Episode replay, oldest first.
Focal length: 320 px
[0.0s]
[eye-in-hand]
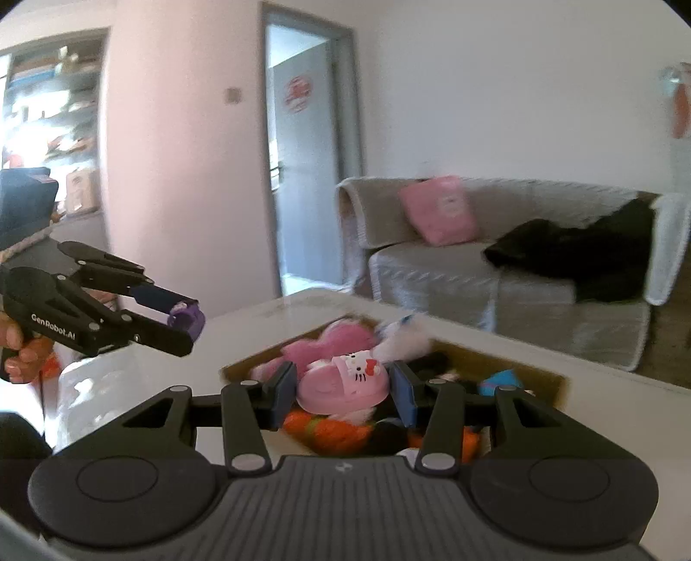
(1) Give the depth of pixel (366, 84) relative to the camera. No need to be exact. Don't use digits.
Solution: one hundred eighty-eight centimetres
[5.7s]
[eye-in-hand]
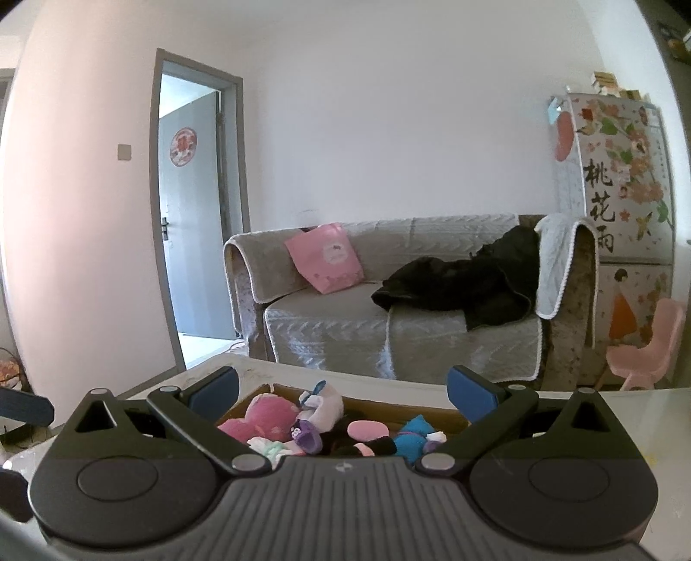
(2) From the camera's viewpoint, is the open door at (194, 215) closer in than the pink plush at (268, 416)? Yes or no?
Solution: no
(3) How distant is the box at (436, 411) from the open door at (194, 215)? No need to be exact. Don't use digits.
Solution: two hundred thirty-one centimetres
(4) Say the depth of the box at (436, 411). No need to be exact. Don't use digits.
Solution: thirty-eight centimetres
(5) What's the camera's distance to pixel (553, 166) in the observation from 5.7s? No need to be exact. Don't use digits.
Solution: one hundred thirty-seven centimetres
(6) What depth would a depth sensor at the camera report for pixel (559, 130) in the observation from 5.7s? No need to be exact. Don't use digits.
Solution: one hundred thirteen centimetres
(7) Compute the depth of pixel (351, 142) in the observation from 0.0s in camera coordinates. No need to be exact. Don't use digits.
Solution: two hundred five centimetres
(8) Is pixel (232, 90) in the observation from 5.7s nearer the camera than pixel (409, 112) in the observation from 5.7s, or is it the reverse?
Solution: pixel (409, 112) in the observation from 5.7s
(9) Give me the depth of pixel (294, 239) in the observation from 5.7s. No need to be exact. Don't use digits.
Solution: one hundred sixty-seven centimetres
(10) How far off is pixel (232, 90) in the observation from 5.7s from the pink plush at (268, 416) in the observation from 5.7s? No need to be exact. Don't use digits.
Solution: two hundred thirty-three centimetres
